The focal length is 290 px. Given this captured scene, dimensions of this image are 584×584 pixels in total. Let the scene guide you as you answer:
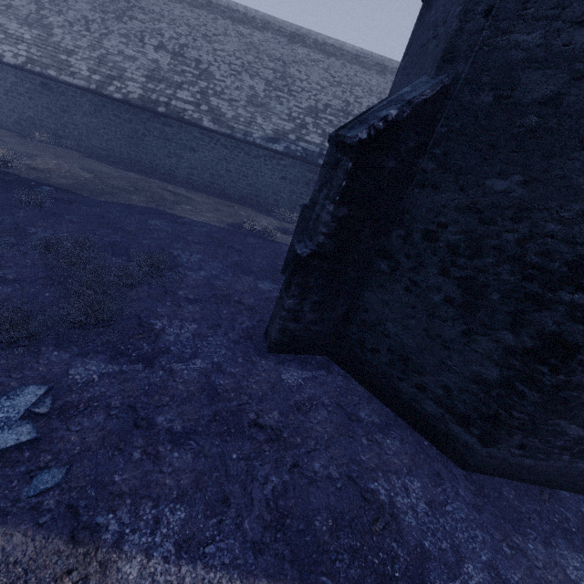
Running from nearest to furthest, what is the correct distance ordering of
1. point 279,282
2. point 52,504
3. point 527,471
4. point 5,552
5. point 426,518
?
point 5,552, point 52,504, point 426,518, point 527,471, point 279,282

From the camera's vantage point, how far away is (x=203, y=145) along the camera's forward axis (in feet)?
47.4

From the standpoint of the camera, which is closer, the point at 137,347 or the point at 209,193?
the point at 137,347

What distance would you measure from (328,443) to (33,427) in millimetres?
3864

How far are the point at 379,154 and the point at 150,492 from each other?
5265 millimetres

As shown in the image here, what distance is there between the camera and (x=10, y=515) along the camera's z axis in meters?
2.86

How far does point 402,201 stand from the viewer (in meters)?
4.69

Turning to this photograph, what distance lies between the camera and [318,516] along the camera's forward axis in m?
3.63

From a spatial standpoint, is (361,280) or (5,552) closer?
(5,552)

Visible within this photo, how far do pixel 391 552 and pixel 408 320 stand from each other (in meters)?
3.13

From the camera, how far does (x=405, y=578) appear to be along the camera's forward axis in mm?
3334

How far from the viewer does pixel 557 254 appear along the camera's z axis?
3.57 meters

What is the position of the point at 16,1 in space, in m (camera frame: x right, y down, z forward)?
(-13.34, -14.09, 14.16)

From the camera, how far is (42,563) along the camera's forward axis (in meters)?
2.65

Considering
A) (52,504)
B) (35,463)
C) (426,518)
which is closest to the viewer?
(52,504)

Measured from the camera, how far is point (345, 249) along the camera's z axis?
5027 mm

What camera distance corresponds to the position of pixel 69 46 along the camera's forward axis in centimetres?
1393

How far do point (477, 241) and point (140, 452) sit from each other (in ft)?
17.4

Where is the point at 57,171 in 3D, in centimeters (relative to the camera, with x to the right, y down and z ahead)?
(-915, -471, 1138)

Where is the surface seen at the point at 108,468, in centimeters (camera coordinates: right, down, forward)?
(-215, 207, 342)

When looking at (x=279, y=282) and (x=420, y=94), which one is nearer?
(x=420, y=94)

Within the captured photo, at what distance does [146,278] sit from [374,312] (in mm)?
4994

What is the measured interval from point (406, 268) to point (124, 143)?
15827mm
